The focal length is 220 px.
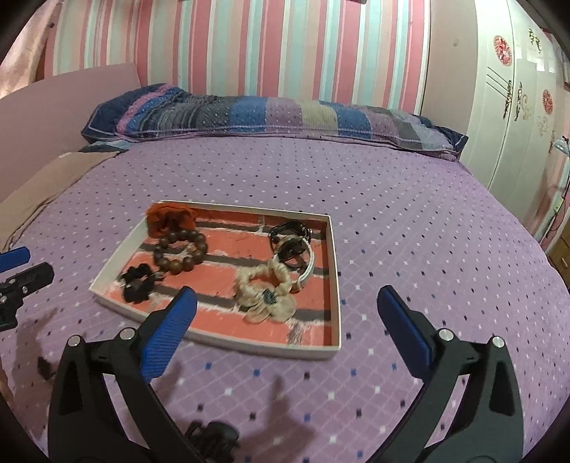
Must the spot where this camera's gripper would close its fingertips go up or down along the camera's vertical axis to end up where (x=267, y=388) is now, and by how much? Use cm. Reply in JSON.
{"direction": "down", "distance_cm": 13.3}

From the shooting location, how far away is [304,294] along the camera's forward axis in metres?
0.291

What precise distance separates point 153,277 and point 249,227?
0.638 feet

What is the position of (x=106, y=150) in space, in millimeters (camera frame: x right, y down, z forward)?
(-857, -368, 755)

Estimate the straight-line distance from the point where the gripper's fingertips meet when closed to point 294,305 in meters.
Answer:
0.147

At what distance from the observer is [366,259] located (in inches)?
13.84

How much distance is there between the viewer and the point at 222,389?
178 mm

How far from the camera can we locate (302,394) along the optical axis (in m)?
0.180

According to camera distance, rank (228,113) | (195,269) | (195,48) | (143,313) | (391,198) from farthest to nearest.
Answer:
(195,48) → (228,113) → (391,198) → (195,269) → (143,313)

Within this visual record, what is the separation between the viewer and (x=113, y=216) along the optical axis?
40.2cm

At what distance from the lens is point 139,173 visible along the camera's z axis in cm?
57.3

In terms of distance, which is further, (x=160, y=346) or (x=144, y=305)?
(x=144, y=305)

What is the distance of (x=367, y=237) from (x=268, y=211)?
0.640 ft

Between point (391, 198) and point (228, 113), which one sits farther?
point (228, 113)

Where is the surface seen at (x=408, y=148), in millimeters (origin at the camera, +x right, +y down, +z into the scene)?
(639, -402, 959)

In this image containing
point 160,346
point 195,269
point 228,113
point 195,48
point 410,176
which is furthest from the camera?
point 195,48

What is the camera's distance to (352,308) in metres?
0.276

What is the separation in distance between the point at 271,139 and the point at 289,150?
0.518 ft

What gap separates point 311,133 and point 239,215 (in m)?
0.683

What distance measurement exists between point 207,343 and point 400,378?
0.231 metres

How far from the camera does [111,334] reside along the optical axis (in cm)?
19.7

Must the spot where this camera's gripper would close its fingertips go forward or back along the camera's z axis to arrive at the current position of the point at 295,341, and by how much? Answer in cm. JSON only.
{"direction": "forward", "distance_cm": 10.5}

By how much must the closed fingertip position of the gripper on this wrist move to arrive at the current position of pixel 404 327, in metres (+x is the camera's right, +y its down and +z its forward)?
(0.051, 0.007, -0.051)

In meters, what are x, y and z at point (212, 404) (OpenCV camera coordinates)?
(-0.074, 0.182, 0.161)

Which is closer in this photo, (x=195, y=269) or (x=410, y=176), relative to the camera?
(x=195, y=269)

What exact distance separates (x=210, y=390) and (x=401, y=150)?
1.198 metres

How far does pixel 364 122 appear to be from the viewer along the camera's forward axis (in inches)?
36.70
